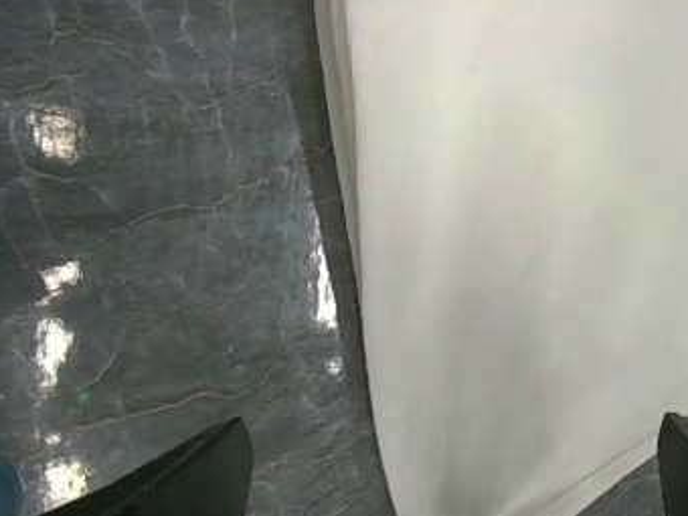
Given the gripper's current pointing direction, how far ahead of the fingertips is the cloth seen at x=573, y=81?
153 mm.
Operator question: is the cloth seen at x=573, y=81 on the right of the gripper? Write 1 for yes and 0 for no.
1
